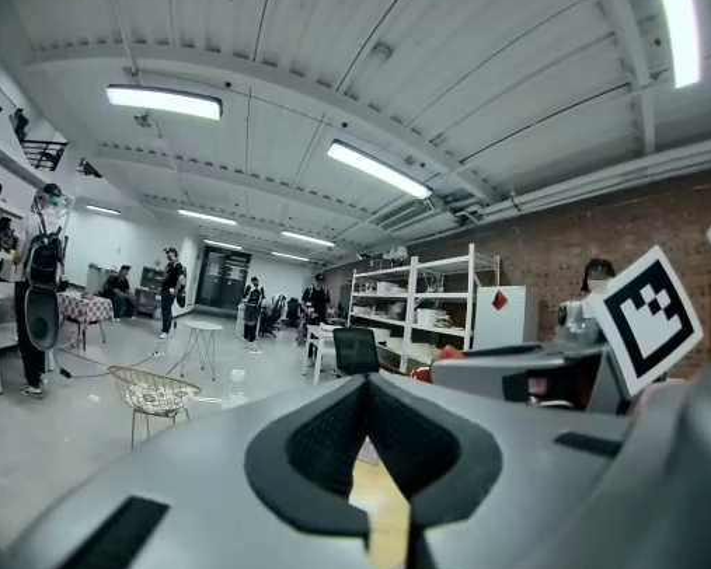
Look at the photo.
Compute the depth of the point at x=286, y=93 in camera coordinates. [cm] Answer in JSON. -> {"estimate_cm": 127.1}
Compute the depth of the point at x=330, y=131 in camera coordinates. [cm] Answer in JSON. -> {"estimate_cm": 192.6}
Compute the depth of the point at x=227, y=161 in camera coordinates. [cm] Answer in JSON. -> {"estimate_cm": 254.9}
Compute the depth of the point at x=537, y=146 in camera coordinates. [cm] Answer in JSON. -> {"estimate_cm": 150.1}
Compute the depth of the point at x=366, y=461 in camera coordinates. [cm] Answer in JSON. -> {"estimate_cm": 55.7}
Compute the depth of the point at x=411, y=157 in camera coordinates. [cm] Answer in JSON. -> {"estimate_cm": 216.6}
